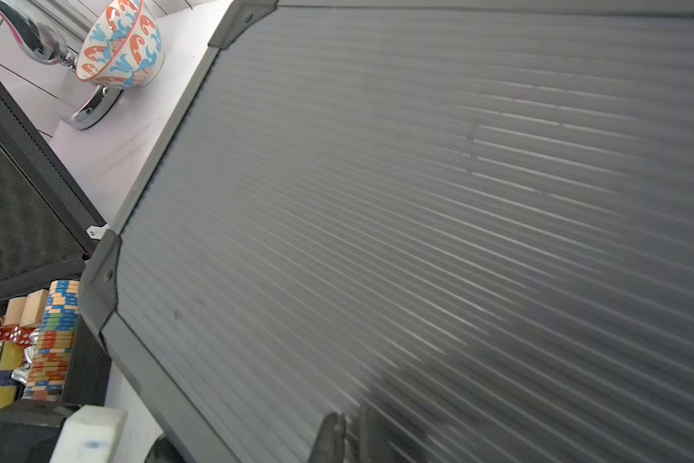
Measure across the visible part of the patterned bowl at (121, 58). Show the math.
Real size ~ 10.2 cm
Opposite edges: (104, 85), (148, 10)
Size in pixels = sqrt((148 - 104)**2 + (85 - 10)**2) = 87 px
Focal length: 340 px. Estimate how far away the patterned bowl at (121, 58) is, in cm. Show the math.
Depth = focal length * real size / size in pixels = 340 * 10.2 / 87 = 39.9 cm
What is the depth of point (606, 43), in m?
0.10
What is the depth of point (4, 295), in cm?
37.5
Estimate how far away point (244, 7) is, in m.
0.20
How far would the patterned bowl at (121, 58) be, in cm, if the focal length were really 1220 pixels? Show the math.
Depth = focal length * real size / size in pixels = 1220 * 10.2 / 87 = 143.0 cm
